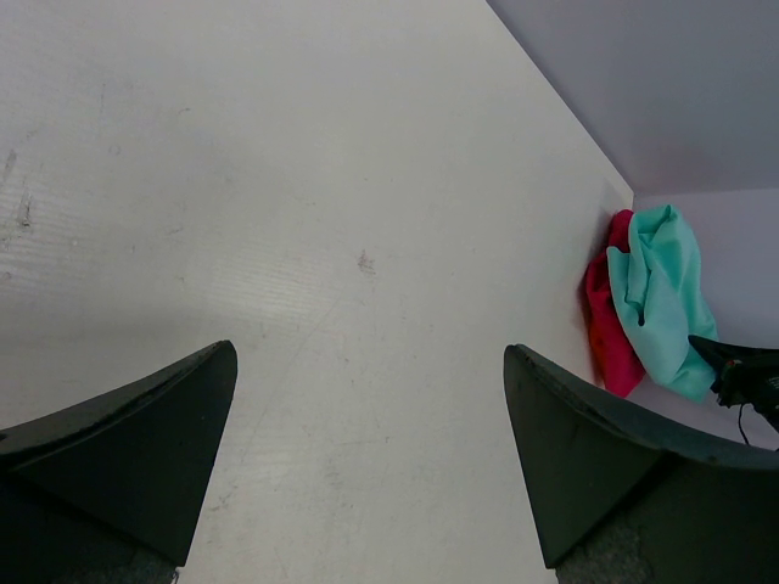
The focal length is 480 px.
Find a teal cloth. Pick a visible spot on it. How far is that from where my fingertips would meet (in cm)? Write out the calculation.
Where the fingertips would meet: at (370, 352), depth ≈ 14.9 cm
Teal cloth: at (661, 307), depth ≈ 62.5 cm
Ahead = object depth - fingertip depth = 62.5 - 14.9 = 47.6 cm
Right of the fingertips ≈ 36.6 cm
Down from the fingertips ≈ -0.4 cm
Distance = √(ahead² + right² + down²) = √(47.6² + 36.6² + (-0.4)²) = 60.0 cm
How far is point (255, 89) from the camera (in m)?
0.256
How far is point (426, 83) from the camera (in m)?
0.365
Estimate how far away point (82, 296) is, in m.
0.202
